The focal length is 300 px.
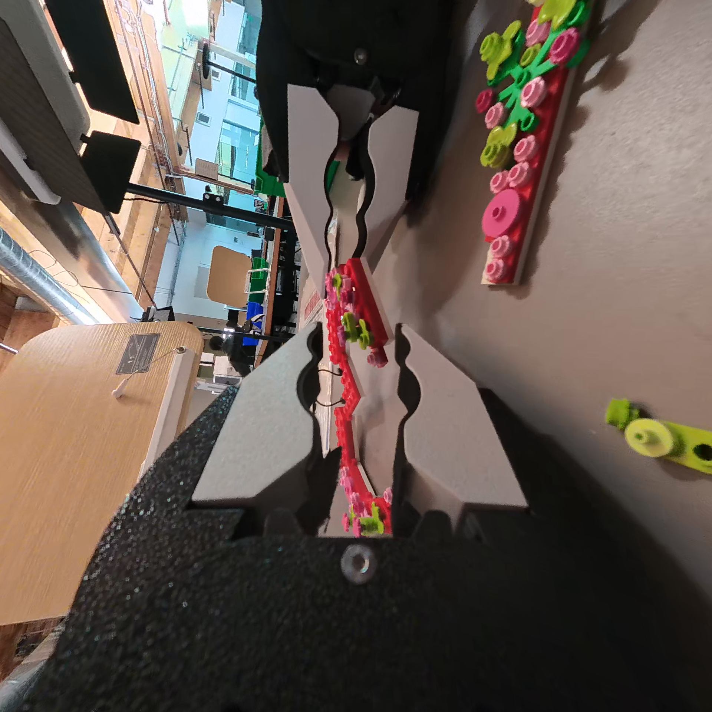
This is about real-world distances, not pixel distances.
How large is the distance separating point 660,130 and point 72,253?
4.62 m

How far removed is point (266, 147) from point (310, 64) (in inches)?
1.82

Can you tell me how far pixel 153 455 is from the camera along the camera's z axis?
31.4 centimetres

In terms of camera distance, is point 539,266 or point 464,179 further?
point 464,179

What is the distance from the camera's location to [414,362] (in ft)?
0.35

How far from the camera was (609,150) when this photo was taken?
85mm

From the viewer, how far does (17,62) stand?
0.979ft

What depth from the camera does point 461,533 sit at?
6.6cm

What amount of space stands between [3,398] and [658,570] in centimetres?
57.9

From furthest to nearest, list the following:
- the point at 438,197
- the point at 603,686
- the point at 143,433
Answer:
the point at 143,433 > the point at 438,197 > the point at 603,686

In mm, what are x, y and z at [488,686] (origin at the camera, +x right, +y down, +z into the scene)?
(17, 42, 38)

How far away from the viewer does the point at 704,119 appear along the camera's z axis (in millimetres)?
67

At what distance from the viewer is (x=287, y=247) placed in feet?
6.47

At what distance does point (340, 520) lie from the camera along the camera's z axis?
0.24 meters

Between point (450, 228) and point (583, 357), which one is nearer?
point (583, 357)

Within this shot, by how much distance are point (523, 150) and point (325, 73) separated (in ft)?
0.34

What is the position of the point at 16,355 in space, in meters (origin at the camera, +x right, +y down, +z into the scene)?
(-0.455, -0.001, 0.401)

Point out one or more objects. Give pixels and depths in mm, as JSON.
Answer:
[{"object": "grey table", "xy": [578, 346], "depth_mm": 87}, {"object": "red zigzag lego strip", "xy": [349, 385], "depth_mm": 202}, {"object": "green bin", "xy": [266, 169], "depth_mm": 179}]
